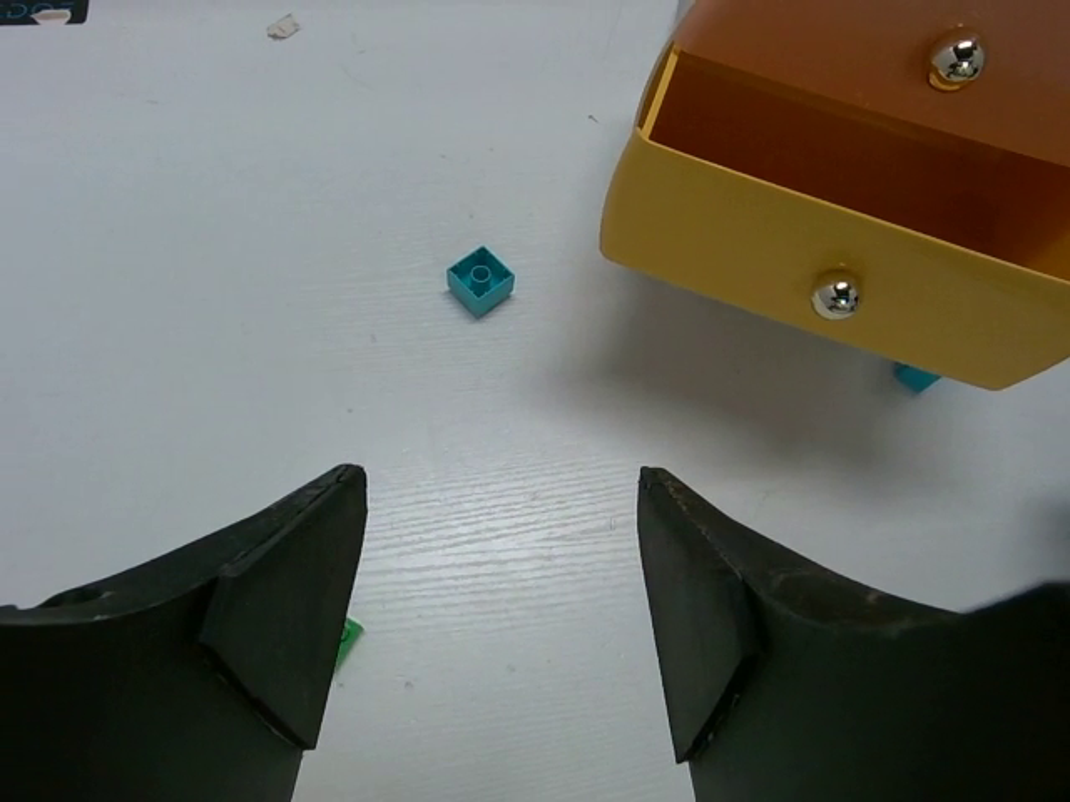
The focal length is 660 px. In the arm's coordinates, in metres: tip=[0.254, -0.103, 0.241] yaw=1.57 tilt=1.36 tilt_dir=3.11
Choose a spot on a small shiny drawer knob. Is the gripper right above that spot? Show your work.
Small shiny drawer knob: at (957, 65)
Where the gripper would land: (465, 630)
Error right in the picture ≈ 0.181 m
Error up in the picture ≈ 0.187 m
Picture right, in the arm's axes = (cos(yaw), sin(yaw)) = (cos(1.57), sin(1.57)) = (0.001, 1.000)
Picture up, in the arm's axes = (-sin(yaw), cos(yaw)) = (-1.000, 0.001)
Move = error right · picture right + error up · picture up = 0.181 · (0.001, 1.000) + 0.187 · (-1.000, 0.001) = (-0.187, 0.181) m
New position = tip + move = (0.254, -0.103) + (-0.187, 0.181) = (0.067, 0.078) m
Length of the move = √((-0.187)² + 0.181²) = 0.260 m
Lined up (within 0.02 m)? 0.260 ≥ 0.02, so no
